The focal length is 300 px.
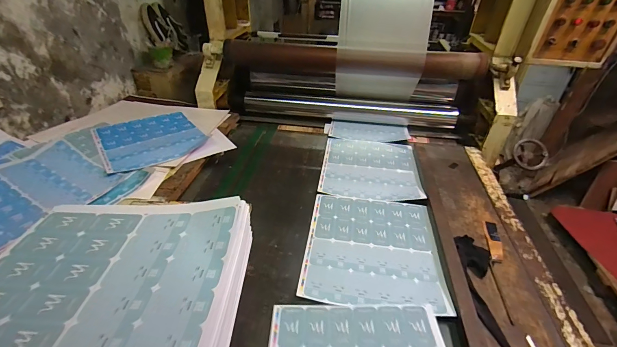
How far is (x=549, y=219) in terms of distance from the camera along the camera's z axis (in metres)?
2.128

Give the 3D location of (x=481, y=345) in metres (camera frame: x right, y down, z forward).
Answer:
(0.337, 0.335, 0.587)

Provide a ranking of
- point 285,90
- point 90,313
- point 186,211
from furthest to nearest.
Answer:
point 285,90
point 186,211
point 90,313

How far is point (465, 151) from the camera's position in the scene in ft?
4.262

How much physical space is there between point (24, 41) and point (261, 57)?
31.52 inches

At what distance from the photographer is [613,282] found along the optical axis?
1578 millimetres

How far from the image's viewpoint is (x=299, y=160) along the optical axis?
1202 mm

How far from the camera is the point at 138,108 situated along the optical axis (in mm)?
1312

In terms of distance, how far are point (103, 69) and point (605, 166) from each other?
3.143 meters

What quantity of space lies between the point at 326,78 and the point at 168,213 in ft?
3.257

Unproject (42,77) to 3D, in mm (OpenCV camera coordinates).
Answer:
(-962, -346, 1088)

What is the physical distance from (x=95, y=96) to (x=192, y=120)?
47.3cm

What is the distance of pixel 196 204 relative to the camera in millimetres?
606

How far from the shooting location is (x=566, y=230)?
1.975 metres

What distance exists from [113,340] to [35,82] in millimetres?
1118

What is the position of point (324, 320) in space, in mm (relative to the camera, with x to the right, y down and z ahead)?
(37, 329, 673)

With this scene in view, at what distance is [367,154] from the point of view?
1248 millimetres

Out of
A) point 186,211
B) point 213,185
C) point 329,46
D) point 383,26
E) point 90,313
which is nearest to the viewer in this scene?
point 90,313

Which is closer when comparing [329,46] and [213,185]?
[213,185]

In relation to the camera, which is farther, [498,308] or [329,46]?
[329,46]

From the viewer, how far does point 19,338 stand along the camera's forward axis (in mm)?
407

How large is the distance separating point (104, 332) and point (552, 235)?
2500 mm

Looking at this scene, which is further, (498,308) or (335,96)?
(335,96)
